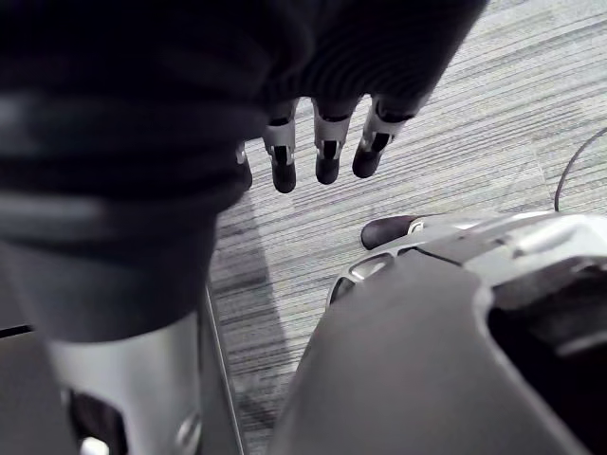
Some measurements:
[request] For the spot at [440, 124] and the spot at [285, 93], which is farther from the camera?
[reply] spot at [440, 124]
[request] Okay, the spot at [204, 349] versus the spot at [424, 209]: which one's closer to the camera?
[reply] spot at [204, 349]
[request] Estimate how far from the lens the spot at [316, 279] is. Use centimeters.
[reply] 63.5
[request] Looking at this photo, is the spot at [236, 382] or the spot at [211, 438] farther from where the picture was taken?
[reply] spot at [236, 382]
[request] How far do you reckon the spot at [236, 382] is from the spot at [211, 438] in centimeters?
[reply] 37.6
